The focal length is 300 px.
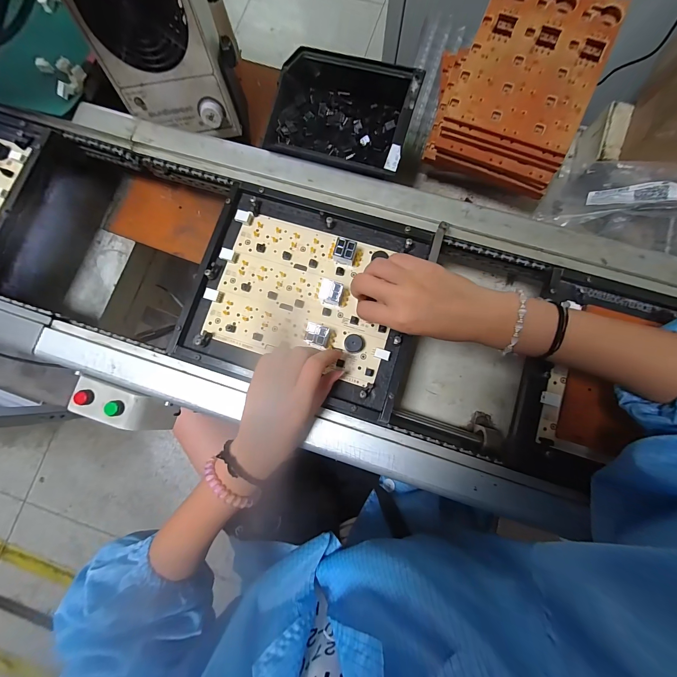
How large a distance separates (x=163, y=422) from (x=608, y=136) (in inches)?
27.84

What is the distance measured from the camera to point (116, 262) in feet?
1.589

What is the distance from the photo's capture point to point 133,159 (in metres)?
0.410

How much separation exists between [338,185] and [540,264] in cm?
26.2

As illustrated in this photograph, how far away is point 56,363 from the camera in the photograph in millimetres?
356

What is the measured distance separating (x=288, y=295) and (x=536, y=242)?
29.8 centimetres

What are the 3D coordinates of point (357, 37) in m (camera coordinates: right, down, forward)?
(0.078, -1.247, 1.233)

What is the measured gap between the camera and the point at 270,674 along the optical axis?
0.232 m

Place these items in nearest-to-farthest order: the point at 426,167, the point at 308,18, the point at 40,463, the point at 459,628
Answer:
the point at 459,628 → the point at 426,167 → the point at 40,463 → the point at 308,18

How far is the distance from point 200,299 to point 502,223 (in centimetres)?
37.0

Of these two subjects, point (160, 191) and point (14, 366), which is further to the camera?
point (14, 366)

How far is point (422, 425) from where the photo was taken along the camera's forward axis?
409mm

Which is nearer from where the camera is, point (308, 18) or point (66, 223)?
point (66, 223)

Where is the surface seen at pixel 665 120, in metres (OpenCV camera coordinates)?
(0.384, -0.256, 0.349)

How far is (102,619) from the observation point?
0.891 ft

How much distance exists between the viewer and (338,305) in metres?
0.356

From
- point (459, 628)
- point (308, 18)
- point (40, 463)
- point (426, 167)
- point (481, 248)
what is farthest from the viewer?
point (308, 18)

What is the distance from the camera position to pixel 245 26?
3.842 feet

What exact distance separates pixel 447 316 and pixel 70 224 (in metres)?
0.612

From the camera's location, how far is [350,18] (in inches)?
47.29

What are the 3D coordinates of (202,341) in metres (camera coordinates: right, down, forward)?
(-0.161, 0.004, 0.352)

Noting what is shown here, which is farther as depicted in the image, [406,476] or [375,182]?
[375,182]

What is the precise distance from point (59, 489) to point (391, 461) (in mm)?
1237
